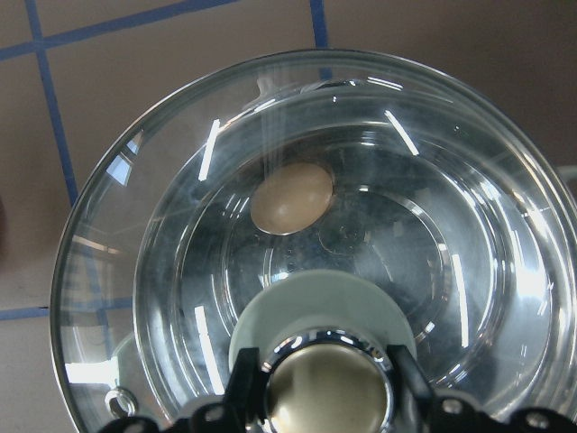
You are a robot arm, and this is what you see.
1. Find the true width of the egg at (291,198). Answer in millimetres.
57mm.
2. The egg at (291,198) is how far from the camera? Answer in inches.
10.6in.
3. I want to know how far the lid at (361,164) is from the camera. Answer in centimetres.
26.2cm.
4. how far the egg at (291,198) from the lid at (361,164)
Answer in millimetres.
50mm.
